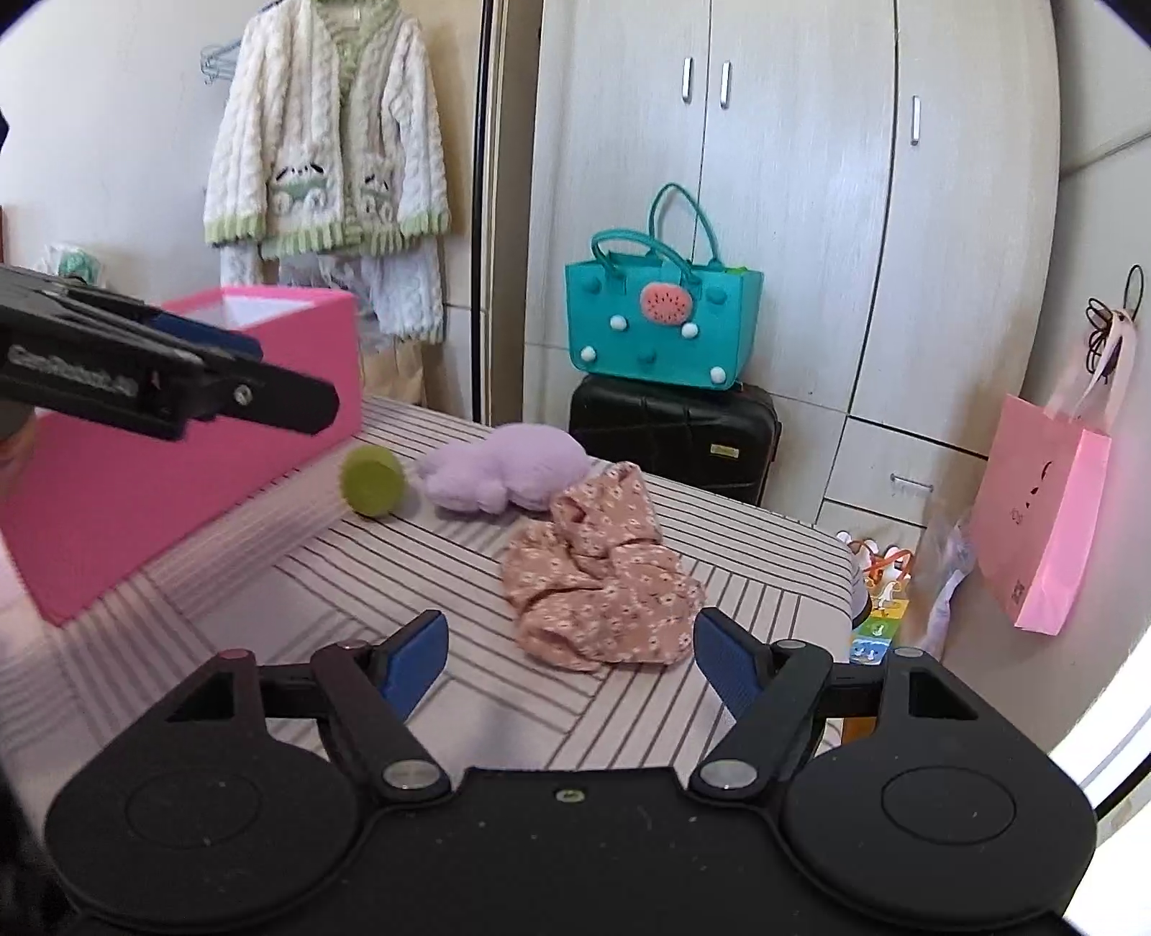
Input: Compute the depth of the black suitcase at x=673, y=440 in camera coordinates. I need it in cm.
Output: roughly 88 cm
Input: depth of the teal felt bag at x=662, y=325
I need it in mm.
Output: roughly 836 mm
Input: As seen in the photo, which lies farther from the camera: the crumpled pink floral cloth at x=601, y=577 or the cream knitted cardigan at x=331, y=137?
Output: the cream knitted cardigan
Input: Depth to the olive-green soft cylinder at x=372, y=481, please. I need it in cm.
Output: roughly 30 cm
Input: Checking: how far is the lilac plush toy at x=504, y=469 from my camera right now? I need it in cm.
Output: roughly 31 cm
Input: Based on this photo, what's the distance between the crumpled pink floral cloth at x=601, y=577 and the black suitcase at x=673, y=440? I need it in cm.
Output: roughly 67 cm
